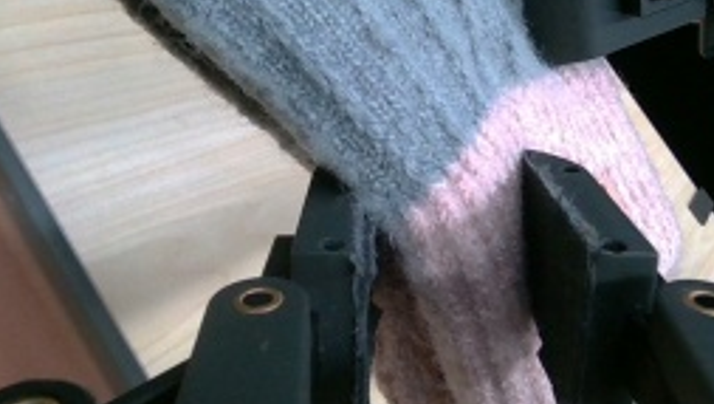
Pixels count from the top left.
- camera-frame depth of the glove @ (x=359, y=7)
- 10.7 centimeters
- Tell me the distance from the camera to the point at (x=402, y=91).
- 10.9 centimeters
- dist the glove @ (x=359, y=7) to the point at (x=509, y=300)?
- 5.6 centimeters
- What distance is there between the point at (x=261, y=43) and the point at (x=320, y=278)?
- 4.7 centimeters
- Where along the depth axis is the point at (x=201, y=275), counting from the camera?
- 25.6 centimeters
